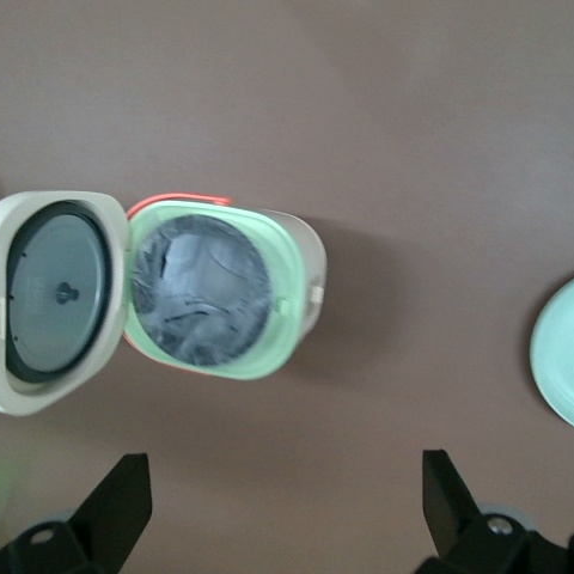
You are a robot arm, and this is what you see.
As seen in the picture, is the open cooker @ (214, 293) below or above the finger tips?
Above
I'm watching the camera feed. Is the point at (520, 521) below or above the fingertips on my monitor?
Below
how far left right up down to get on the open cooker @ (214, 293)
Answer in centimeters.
Left 8.3 cm, up 1.6 cm
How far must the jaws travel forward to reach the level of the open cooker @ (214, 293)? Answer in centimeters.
Roughly 25.2 cm
